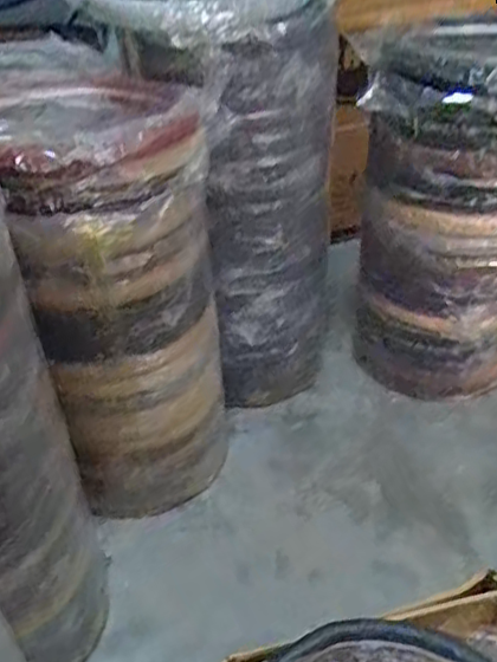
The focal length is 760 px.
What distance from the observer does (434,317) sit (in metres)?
1.55

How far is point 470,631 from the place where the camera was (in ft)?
3.37

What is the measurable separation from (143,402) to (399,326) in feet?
2.00

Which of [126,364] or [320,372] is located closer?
[126,364]

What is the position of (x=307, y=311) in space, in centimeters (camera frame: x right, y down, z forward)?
(12.3, -4.0, 161.6)

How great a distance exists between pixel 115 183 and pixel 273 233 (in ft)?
1.62

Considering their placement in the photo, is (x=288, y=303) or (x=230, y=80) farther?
(x=288, y=303)

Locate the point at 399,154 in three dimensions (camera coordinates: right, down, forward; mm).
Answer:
(276, -322, 1436)

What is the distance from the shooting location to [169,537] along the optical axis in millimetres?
1451

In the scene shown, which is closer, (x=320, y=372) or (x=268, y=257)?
(x=268, y=257)

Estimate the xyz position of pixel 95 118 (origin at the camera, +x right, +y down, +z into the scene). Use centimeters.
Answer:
(-23.9, -32.8, 120.7)

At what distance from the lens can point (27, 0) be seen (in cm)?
226.1

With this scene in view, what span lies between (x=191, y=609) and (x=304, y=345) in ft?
2.19

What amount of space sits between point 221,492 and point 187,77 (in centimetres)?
78.5

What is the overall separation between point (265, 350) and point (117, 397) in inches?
16.18

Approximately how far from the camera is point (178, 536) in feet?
4.78

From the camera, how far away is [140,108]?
1243 mm

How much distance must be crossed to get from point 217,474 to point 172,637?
366 mm

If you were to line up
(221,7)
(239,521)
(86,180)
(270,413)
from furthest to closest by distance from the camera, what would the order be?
(270,413)
(239,521)
(221,7)
(86,180)

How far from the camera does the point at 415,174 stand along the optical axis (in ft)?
4.68

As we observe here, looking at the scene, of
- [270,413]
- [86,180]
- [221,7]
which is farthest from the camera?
[270,413]

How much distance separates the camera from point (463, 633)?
3.364 ft

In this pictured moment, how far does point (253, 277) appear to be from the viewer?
1.50 m
